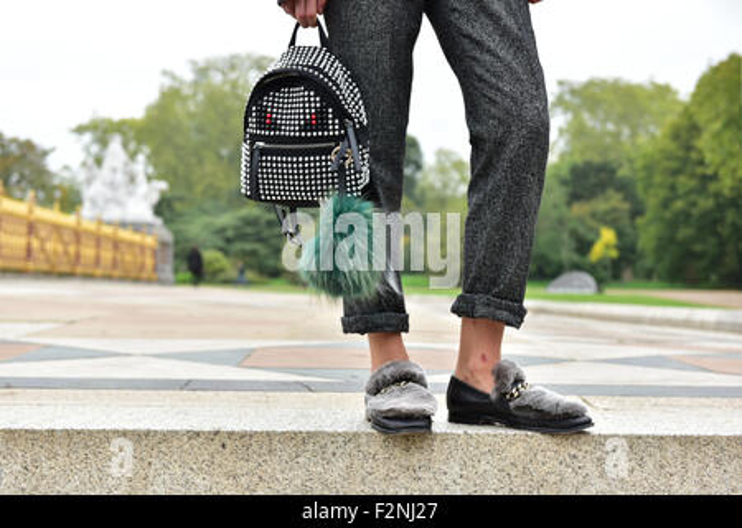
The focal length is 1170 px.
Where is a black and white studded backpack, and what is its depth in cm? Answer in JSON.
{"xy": [304, 132], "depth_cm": 195.5}
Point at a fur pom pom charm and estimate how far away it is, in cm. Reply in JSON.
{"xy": [342, 251], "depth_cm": 189.2}
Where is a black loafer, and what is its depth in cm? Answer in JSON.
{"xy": [515, 405], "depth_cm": 193.9}
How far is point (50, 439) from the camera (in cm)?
184.0
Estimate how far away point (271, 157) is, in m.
1.965
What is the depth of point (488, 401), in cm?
196.9
